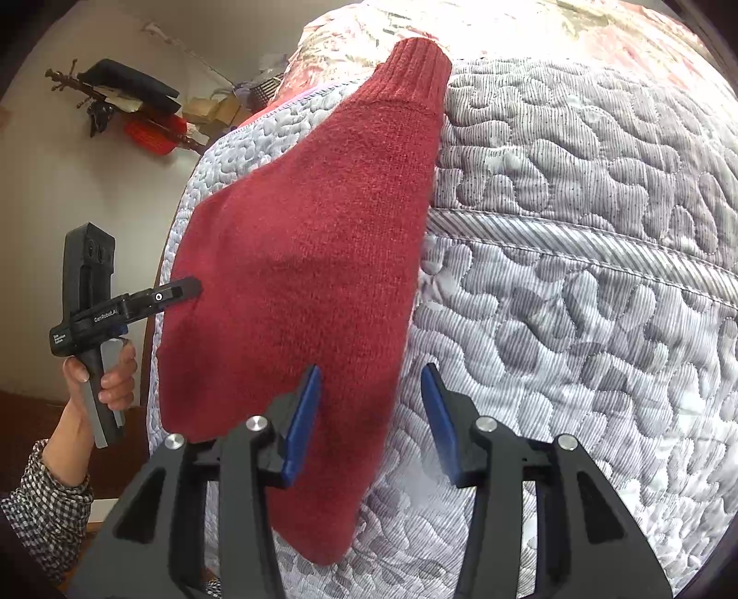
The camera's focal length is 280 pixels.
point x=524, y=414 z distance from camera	5 in.
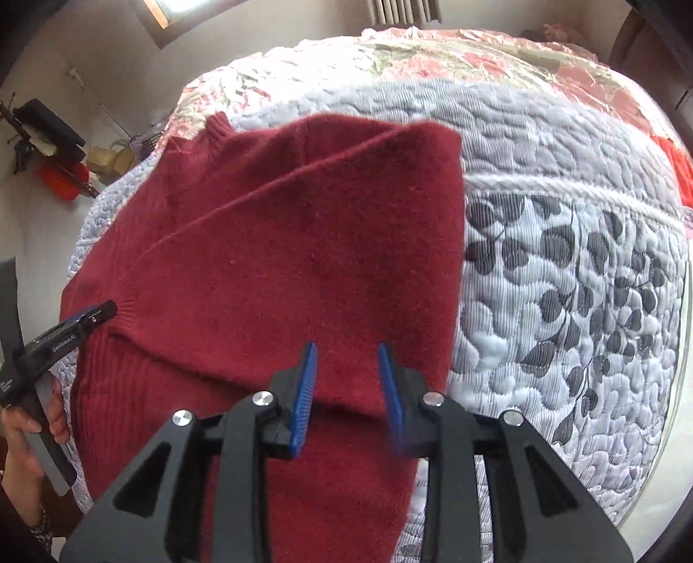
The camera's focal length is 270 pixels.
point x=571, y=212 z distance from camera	5 in.
